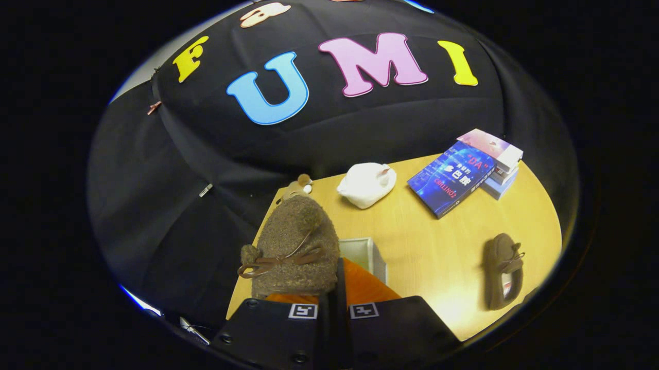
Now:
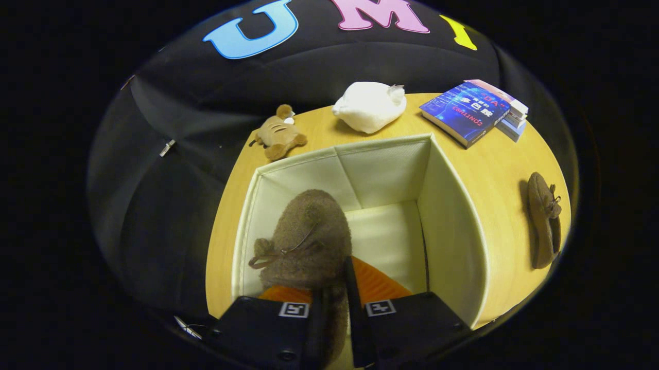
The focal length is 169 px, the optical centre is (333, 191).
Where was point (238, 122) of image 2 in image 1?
[267, 178]
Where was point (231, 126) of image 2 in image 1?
[261, 180]
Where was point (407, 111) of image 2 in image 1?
[398, 184]
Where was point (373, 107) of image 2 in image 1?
[364, 190]
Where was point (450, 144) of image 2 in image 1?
[425, 216]
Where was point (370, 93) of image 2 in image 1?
[365, 177]
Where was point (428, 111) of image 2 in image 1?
[412, 186]
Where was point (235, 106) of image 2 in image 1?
[264, 165]
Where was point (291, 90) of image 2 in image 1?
[309, 158]
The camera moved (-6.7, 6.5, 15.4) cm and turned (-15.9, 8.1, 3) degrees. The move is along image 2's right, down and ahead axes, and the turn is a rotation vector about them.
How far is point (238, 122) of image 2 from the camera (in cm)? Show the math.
Same point in image 1: (267, 178)
Lens distortion: too large to triangulate
Depth: about 58.8 cm
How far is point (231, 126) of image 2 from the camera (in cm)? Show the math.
Same point in image 1: (261, 180)
Lens distortion: too large to triangulate
Depth: about 59.9 cm
